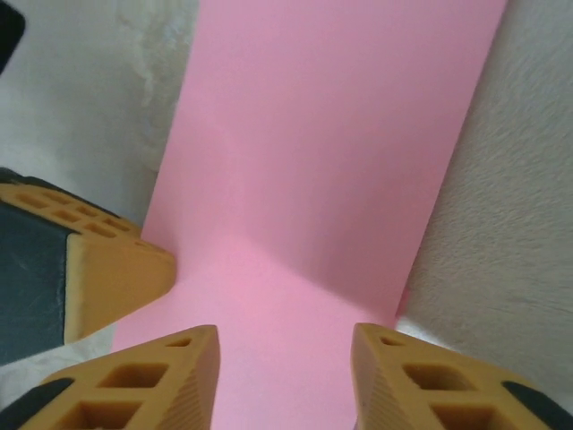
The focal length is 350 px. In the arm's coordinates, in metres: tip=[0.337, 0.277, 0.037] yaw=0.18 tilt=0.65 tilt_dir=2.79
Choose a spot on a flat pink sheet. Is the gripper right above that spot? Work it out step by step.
Flat pink sheet: at (331, 134)
Spot straight below the gripper: (331, 306)
Error right in the picture ≈ 0.001 m
Error up in the picture ≈ 0.055 m
Picture right, in the arm's axes = (cos(yaw), sin(yaw)) = (cos(0.18), sin(0.18)) = (0.984, 0.179)
Picture up, in the arm's axes = (-sin(yaw), cos(yaw)) = (-0.179, 0.984)
Move = error right × picture right + error up × picture up = 0.001 × (0.984, 0.179) + 0.055 × (-0.179, 0.984) = (-0.009, 0.054) m
Goal = tip + move = (0.337, 0.277) + (-0.009, 0.054) = (0.328, 0.331) m
Distance to move = √((-0.009)² + 0.054²) = 0.055 m
Lined up (within 0.02 m)? 0.055 ≥ 0.02, so no
